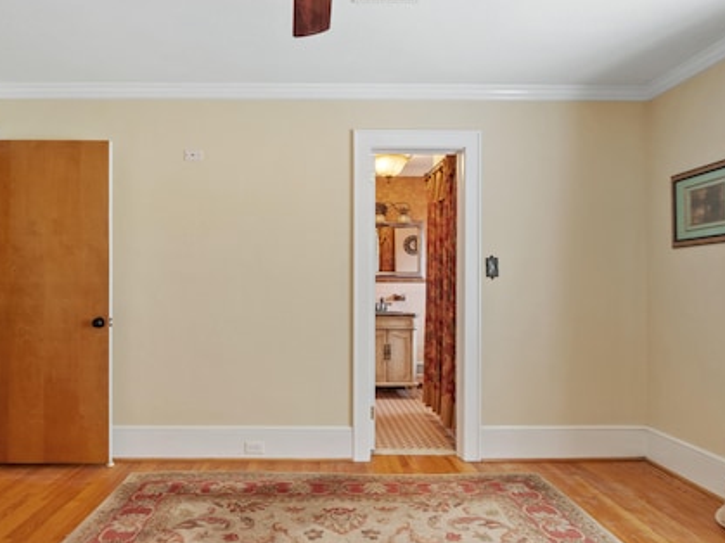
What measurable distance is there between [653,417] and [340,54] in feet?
10.4

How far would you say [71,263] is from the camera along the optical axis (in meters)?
3.06

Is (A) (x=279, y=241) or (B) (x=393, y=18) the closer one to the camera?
(B) (x=393, y=18)

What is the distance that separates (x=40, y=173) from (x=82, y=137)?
387 millimetres

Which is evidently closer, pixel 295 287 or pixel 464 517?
pixel 464 517

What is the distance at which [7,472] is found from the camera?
9.63 ft

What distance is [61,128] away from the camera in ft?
10.6

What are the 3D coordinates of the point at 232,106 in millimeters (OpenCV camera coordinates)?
(-910, -1140, 3335)

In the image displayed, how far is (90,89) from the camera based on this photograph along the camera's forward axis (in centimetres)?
321

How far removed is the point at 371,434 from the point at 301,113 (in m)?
2.27

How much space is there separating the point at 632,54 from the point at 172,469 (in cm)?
380

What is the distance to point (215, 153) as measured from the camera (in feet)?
10.9

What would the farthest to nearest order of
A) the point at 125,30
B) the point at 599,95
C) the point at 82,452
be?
the point at 599,95
the point at 82,452
the point at 125,30

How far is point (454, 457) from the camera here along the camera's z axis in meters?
3.47

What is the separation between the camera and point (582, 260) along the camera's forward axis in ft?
11.7

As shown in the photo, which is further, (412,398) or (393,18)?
(412,398)

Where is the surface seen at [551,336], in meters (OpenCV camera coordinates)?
(1.29, 0.45, 3.53)

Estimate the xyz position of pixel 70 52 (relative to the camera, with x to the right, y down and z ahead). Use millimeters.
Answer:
(-1722, -1283, 2751)

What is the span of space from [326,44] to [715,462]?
3.27m

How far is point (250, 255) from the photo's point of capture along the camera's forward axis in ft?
10.9

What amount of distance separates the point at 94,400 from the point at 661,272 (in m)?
3.86

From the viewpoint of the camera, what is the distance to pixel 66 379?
9.94 feet

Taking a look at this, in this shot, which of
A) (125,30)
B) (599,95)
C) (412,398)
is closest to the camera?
(125,30)
